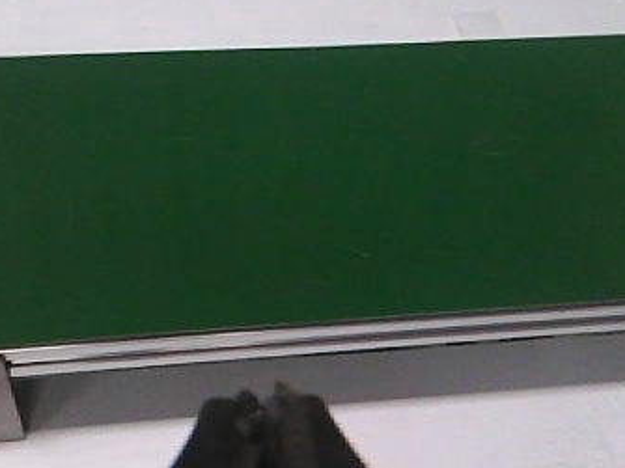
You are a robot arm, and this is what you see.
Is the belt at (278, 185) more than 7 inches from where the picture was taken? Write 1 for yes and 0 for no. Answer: 1
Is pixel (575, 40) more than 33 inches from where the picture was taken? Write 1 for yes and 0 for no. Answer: 0
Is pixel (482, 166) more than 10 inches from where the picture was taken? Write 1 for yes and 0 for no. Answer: 1
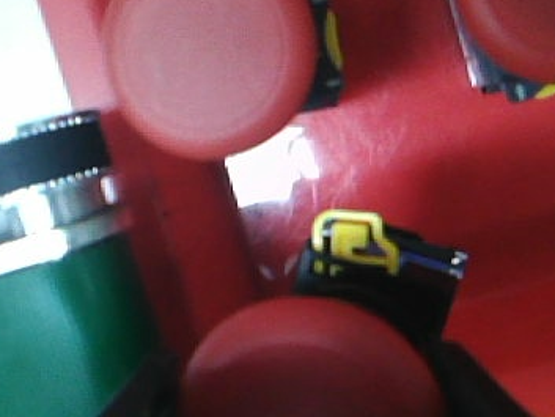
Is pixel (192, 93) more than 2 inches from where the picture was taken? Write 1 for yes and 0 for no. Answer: 1
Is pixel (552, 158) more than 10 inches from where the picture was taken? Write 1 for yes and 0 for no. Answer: 0
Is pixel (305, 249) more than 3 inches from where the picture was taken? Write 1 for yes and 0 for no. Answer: 1
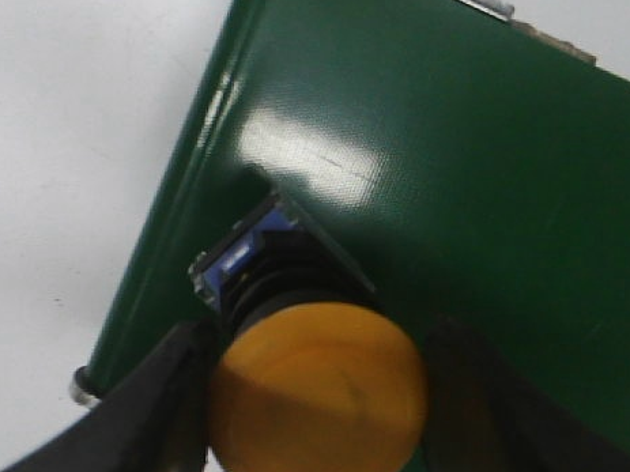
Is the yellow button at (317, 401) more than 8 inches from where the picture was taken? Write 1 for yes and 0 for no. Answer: 0
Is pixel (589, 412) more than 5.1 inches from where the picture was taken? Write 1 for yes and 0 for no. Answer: 1
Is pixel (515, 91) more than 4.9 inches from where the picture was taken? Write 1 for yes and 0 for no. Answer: 1
